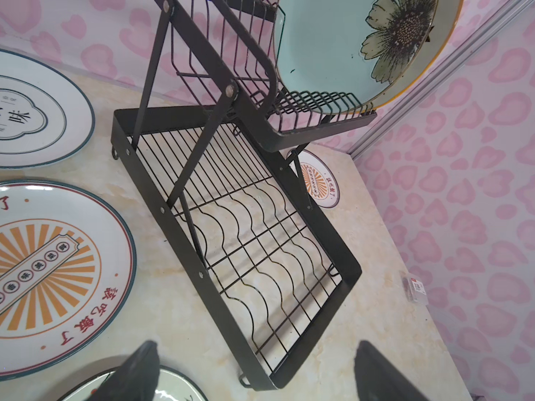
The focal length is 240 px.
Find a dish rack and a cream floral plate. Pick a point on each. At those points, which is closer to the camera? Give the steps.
Dish rack: pixel (269, 264), depth ≈ 42.1 cm
Cream floral plate: pixel (26, 251), depth ≈ 27.0 cm
Depths: 27.0 < 42.1
Closer: cream floral plate
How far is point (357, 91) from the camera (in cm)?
31.8
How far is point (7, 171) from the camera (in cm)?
30.2
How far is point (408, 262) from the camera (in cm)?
74.8
